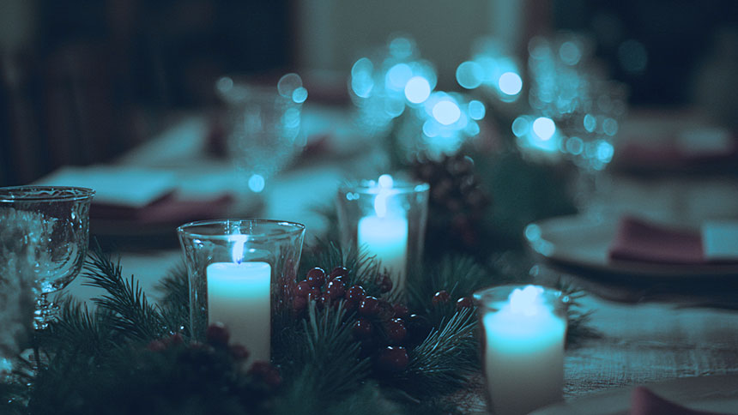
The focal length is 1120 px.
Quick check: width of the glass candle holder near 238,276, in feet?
0.3 feet.
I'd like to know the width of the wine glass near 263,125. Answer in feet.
0.3 feet.
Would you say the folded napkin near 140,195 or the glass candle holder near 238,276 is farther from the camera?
The folded napkin.
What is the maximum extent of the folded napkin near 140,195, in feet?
0.7 feet.
